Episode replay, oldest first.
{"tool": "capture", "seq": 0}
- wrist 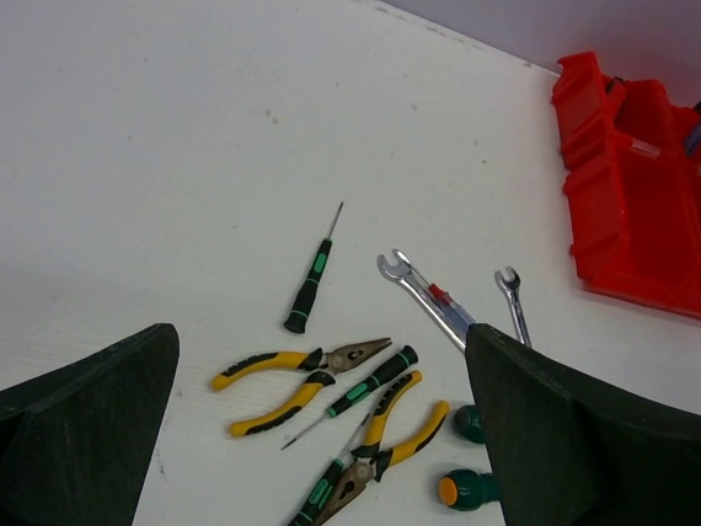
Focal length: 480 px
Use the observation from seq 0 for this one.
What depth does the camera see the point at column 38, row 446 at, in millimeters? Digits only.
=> 80
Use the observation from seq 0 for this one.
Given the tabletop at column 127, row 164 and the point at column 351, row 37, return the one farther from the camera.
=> point at column 351, row 37
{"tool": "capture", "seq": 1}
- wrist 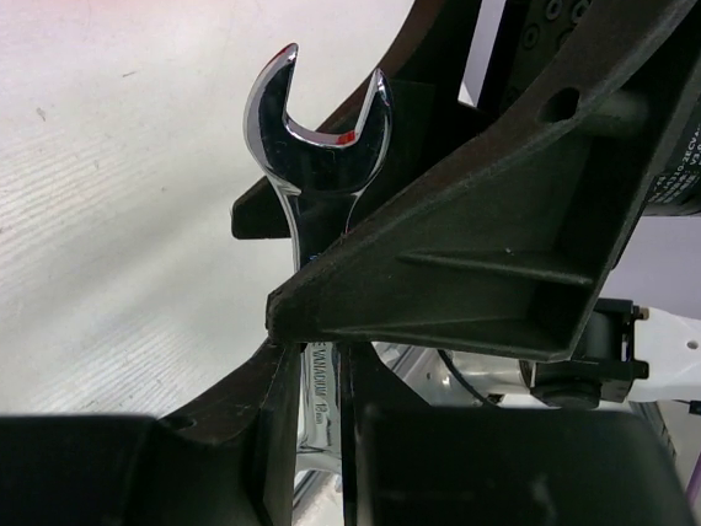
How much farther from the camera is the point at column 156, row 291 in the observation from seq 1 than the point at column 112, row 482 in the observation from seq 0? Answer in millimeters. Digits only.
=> 191
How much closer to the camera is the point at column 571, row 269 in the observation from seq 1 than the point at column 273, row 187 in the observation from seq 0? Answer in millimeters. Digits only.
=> 340
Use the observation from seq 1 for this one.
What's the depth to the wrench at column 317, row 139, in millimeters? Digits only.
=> 109
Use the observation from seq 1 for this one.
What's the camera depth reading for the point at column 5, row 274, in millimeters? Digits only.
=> 242
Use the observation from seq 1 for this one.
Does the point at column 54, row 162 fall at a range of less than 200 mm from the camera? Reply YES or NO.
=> NO
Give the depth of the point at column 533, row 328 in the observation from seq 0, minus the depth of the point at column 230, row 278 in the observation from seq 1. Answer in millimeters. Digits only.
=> 187
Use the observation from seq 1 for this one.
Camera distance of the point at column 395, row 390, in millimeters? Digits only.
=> 90
